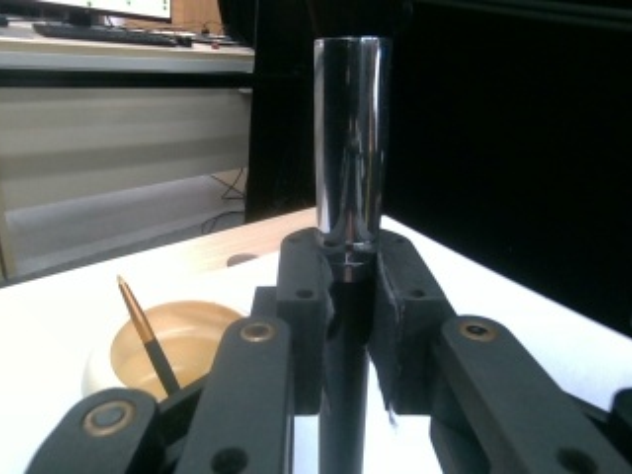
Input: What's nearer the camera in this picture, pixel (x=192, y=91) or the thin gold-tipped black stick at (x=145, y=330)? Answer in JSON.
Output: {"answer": "thin gold-tipped black stick at (x=145, y=330)"}
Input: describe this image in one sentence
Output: A dark gripper holds an upright cylinder with a shiny metallic top over a white surface, with a round container holding a thin pointed stick to the left and a desk with a keyboard and monitor in the background.
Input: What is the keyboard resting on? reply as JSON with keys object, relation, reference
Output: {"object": "keyboard", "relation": "on", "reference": "desk in the background"}
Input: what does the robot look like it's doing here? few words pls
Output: gripping a shiny-topped dark cylinder upright
